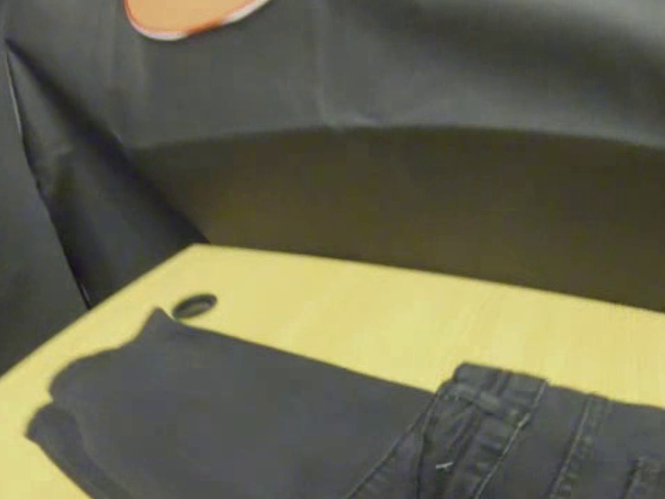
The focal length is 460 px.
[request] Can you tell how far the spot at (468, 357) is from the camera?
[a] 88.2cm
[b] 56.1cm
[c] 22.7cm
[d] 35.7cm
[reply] d
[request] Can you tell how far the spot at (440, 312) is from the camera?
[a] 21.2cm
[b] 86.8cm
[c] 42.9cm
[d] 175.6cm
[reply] c
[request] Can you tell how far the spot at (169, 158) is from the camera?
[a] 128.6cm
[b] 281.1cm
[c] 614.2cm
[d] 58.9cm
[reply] d
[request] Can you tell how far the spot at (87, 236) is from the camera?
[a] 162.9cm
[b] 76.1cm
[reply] b
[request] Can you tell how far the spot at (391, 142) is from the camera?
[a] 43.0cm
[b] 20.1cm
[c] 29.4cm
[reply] a
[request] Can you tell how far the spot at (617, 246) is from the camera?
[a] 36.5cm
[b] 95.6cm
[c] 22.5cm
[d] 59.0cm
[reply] a
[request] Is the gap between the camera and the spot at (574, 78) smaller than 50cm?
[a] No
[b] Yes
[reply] b
